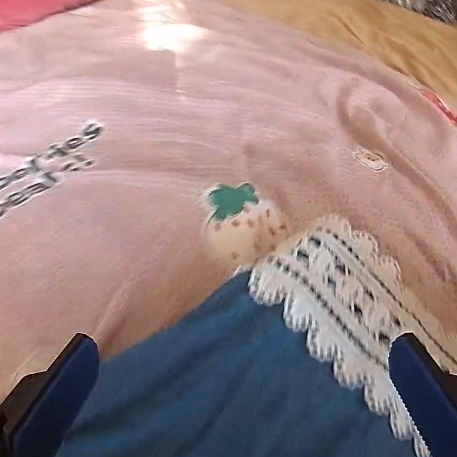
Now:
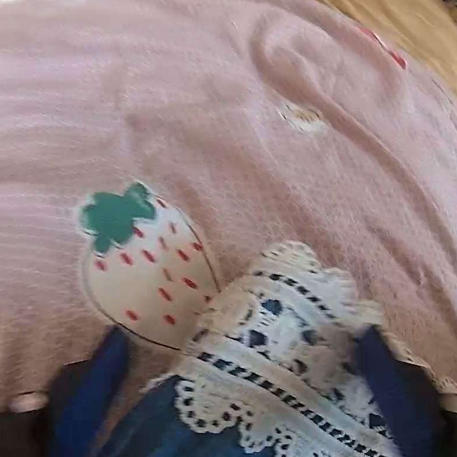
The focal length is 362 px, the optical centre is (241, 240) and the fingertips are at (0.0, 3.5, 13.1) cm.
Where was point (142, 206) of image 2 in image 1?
[249, 196]
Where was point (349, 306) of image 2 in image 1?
[372, 256]
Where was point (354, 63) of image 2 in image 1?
[414, 120]
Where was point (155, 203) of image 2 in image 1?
[258, 196]
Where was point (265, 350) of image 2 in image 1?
[306, 264]
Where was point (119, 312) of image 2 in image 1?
[227, 253]
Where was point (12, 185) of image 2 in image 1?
[157, 174]
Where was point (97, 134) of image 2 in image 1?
[222, 153]
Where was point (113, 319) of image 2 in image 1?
[222, 256]
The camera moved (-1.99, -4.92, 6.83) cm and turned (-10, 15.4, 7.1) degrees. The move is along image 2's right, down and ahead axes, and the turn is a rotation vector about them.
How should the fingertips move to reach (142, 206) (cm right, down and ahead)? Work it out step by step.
In image 1: (249, 196)
Lens distortion: small
Without the rotation = (249, 196) rotated by (10, -15.4, -7.1) degrees = (138, 133)
Shift in y = 133 - 206 = -73 px
Pixels from centre = 133 - 240 = -107 px
Depth = (focal length * move down - pixels from centre * move ahead) / shift = (362 * (-4.92) - (-107) * 6.83) / (-73) = (-1781.04 - (-730.81)) / (-73) = -1050.23 / (-73) = 14.4 cm
Right of the camera = (x - centre x) * depth / focal length = (142 - 241) * 14.4 / 362 = -3.9 cm
Down from the camera = (y - centre y) * depth / focal length = (206 - 240) * 14.4 / 362 = -1.4 cm
From the fingertips = (right, down, depth) - fingertips = (-3.9, -1.4, 14.4) - (0.0, 3.5, 13.1) = (-3.9, -4.9, 1.3) cm
Would closing now pinch that exact spot? no
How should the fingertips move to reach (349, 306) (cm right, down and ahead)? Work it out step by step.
In image 1: (372, 256)
Lens distortion: small
Without the rotation = (372, 256) rotated by (10, -15.4, -7.1) degrees = (267, 183)
Shift in y = 183 - 306 = -123 px
Pixels from centre = 183 - 240 = -57 px
Depth = (focal length * move down - pixels from centre * move ahead) / shift = (362 * (-4.92) - (-57) * 6.83) / (-123) = (-1781.04 - (-389.31)) / (-123) = -1391.73 / (-123) = 11.3 cm
Right of the camera ≈ 3.5 cm
Down from the camera ≈ 2.2 cm
From the fingertips = (right, down, depth) - fingertips = (3.5, 2.2, 11.3) - (0.0, 3.5, 13.1) = (3.5, -1.3, -1.8) cm
Would closing now pinch that exact spot? maybe
